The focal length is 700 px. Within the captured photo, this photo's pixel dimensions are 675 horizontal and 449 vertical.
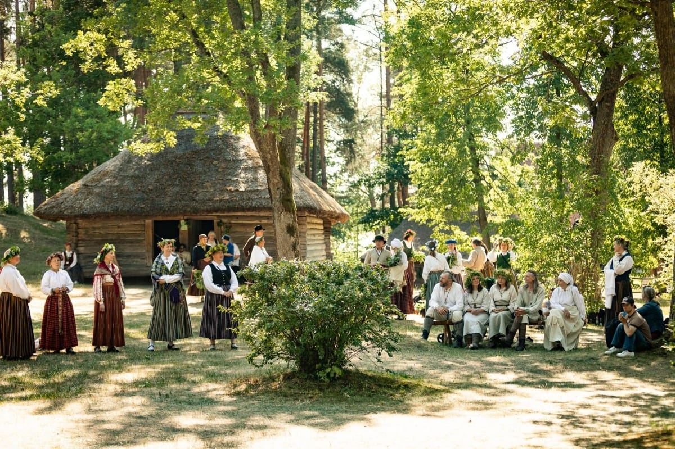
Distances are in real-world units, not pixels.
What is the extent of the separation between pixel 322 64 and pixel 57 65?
12.6 m

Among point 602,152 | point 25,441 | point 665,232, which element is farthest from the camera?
point 665,232

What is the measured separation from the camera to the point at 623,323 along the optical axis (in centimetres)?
1042

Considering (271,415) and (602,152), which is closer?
(271,415)

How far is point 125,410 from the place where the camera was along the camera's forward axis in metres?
7.32

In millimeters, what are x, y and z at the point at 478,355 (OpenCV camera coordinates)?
(2209, 2054, 11039)

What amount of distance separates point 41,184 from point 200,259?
14963mm

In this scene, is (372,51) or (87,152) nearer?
(87,152)

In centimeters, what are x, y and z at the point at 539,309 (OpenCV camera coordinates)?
(341, 143, 1187)

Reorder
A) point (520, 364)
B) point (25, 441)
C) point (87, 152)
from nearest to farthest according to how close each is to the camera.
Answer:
point (25, 441), point (520, 364), point (87, 152)

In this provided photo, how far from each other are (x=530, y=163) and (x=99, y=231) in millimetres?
25453

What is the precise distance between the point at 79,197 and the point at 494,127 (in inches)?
554

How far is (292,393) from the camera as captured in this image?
7902mm

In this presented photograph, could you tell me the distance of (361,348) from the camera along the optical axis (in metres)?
8.27

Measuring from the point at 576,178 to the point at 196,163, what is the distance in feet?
44.2

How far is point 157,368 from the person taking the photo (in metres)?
9.70

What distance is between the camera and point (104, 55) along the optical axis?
15789mm

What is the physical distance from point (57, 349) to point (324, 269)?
4.97 m

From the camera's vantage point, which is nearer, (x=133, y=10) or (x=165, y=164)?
(x=133, y=10)

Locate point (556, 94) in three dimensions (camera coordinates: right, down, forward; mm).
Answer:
(7015, -4171, 22609)

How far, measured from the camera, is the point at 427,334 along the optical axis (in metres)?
12.4

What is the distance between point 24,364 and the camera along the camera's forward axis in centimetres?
986

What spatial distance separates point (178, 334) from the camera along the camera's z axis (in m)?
11.3
